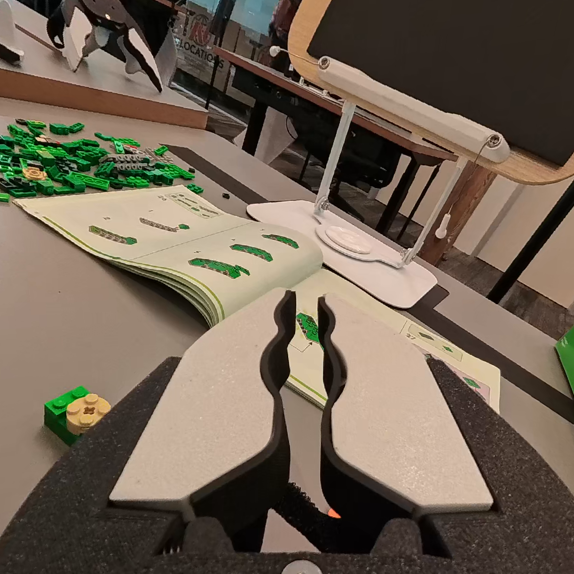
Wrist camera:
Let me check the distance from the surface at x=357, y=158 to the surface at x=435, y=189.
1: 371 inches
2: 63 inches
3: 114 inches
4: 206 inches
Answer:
2
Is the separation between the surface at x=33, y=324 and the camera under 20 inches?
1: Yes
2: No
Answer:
1
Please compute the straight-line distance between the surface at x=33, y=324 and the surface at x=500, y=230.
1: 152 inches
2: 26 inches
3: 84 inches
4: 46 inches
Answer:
1
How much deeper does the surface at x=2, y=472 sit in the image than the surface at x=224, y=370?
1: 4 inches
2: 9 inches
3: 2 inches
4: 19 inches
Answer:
3
